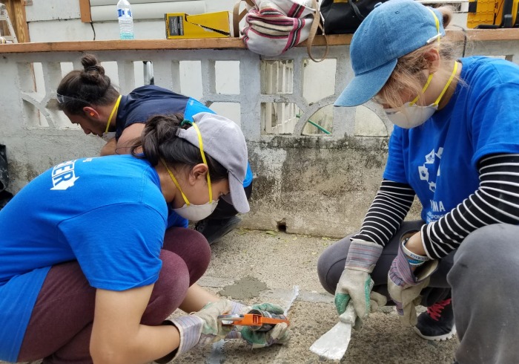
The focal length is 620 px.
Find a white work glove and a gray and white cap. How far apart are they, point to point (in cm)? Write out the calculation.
White work glove: pixel (359, 280), depth ≈ 146.6 cm
Gray and white cap: pixel (223, 151), depth ≈ 133.5 cm
Gap across the image ≈ 43.2 cm
Depth gap = 146.6 - 133.5 = 13.1 cm
Total distance = √(gap across the image² + depth gap²) = √(43.2² + 13.1²) = 45.1 cm
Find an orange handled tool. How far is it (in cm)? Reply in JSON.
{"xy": [253, 321], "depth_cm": 148.8}
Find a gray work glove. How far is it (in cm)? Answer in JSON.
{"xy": [408, 285], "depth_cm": 140.6}
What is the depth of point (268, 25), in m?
2.060
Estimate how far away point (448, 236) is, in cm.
129.6
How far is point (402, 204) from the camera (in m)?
1.584
